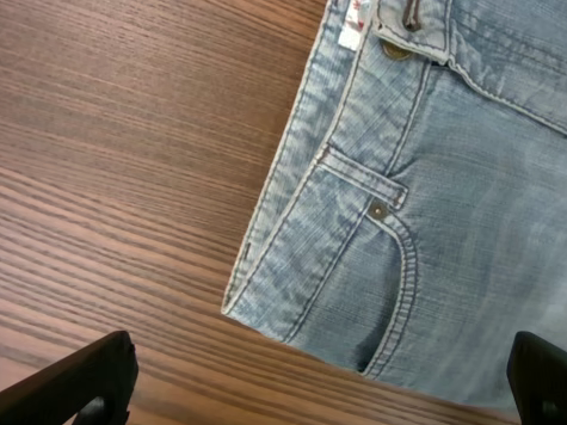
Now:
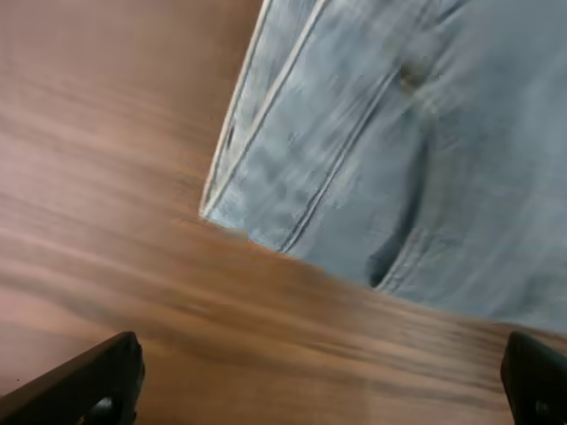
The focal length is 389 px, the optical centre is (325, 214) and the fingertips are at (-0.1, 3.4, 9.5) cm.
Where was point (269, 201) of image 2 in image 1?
[276, 302]
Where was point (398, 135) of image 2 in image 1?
[375, 249]
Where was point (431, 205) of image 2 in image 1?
[403, 303]
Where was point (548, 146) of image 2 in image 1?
[493, 254]
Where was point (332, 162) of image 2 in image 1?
[324, 272]
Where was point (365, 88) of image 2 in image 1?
[348, 217]
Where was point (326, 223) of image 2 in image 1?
[320, 319]
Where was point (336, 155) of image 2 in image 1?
[327, 266]
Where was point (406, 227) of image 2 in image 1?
[385, 320]
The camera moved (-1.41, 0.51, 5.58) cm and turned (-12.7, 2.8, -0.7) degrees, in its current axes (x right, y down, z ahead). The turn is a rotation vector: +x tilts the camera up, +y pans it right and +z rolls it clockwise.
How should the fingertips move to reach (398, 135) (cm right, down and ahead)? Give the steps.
Same point in image 1: (375, 249)
Lens distortion: small
Corrected for the turn = (375, 249) rotated by (12.7, -2.8, 0.7) degrees = (356, 163)
Disparity in x = 356 − 398 = -42 px
Pixels from centre = 356 − 325 = 31 px
Depth = (focal length × move right − pixels from centre × move ahead) / disparity = (389 × (-1.41) − 31 × 5.58) / (-42) = (-548.49 − 172.98) / (-42) = -721.47 / (-42) = 17.2 cm
Right of the camera = (x − centre x) × depth / focal length = (398 − 325) × 17.2 / 389 = 3.2 cm
Down from the camera = (y − centre y) × depth / focal length = (135 − 214) × 17.2 / 389 = -3.5 cm
Offset = (right, down, depth) − fingertips = (3.2, -3.5, 17.2) − (-0.1, 3.4, 9.5) = (3.3, -6.9, 7.7) cm
Would the fingertips close on that exact spot? no
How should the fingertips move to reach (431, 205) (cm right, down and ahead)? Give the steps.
Same point in image 1: (403, 303)
Lens distortion: small
Corrected for the turn = (403, 303) rotated by (12.7, -2.8, 0.7) degrees = (381, 216)
Disparity in x = 381 − 431 = -50 px
Pixels from centre = 381 − 325 = 56 px
Depth = (focal length × move right − pixels from centre × move ahead) / disparity = (389 × (-1.41) − 56 × 5.58) / (-50) = (-548.49 − 312.48) / (-50) = -860.97 / (-50) = 17.2 cm
Right of the camera = (x − centre x) × depth / focal length = (431 − 325) × 17.2 / 389 = 4.7 cm
Down from the camera = (y − centre y) × depth / focal length = (205 − 214) × 17.2 / 389 = -0.4 cm
Offset = (right, down, depth) − fingertips = (4.7, -0.4, 17.2) − (-0.1, 3.4, 9.5) = (4.8, -3.8, 7.7) cm
Would the fingertips close on that exact spot? no
